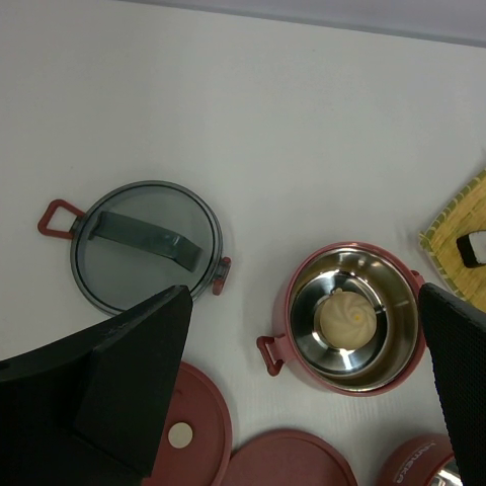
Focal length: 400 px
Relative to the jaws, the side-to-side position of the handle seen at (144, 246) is 14 centimetres to the left.
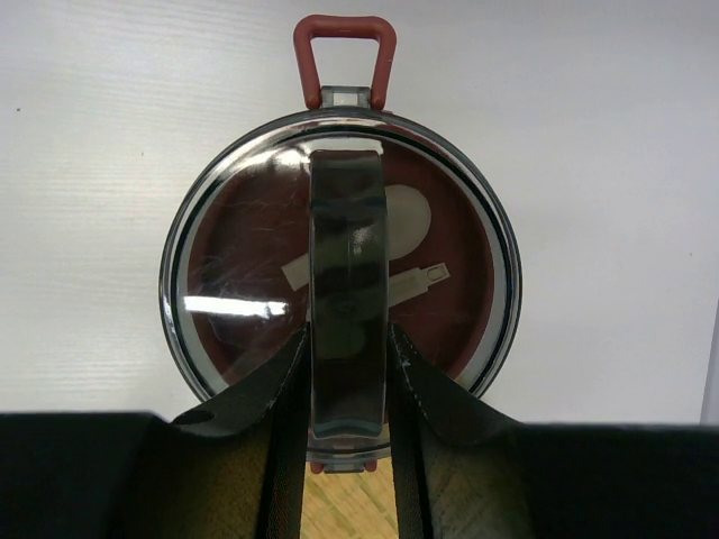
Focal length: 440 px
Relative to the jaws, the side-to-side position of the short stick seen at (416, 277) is 3 centimetres to the right.
